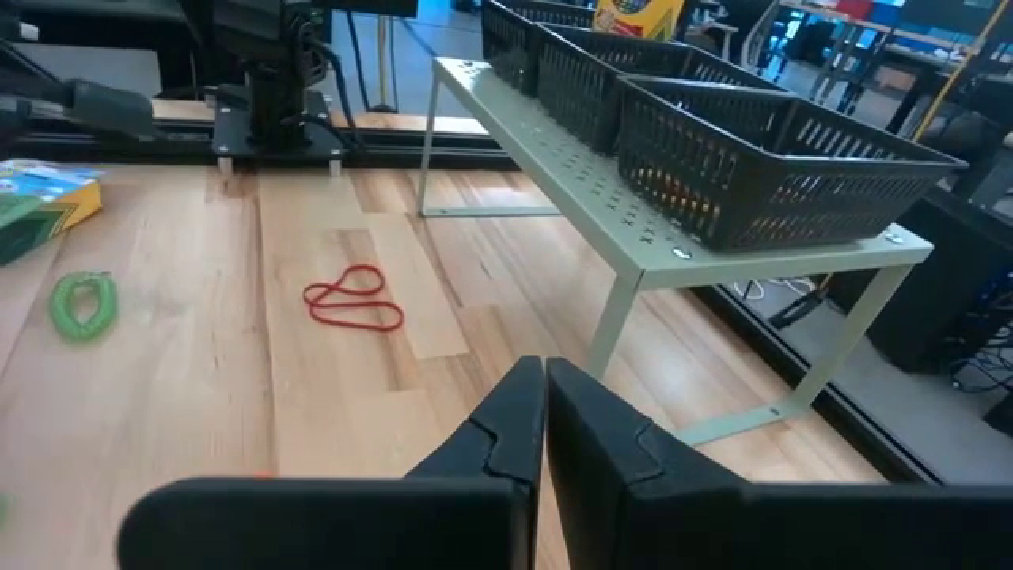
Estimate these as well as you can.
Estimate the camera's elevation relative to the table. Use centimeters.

26.1 cm.

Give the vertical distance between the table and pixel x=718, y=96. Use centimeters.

20.1 cm.

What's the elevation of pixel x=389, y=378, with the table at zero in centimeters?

0.0 cm.

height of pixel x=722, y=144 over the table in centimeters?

20.2 cm.

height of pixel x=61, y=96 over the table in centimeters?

14.4 cm.

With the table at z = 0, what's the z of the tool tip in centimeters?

18.5 cm.

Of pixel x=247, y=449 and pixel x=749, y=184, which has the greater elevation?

Pixel x=749, y=184.

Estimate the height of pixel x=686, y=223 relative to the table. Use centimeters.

15.8 cm.

